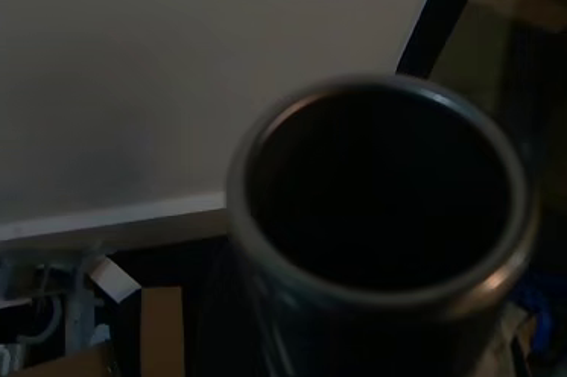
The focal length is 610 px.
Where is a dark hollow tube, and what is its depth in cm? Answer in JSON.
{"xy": [365, 154], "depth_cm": 9.1}
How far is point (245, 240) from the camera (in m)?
0.071
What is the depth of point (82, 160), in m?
0.515
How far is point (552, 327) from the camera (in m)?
0.645
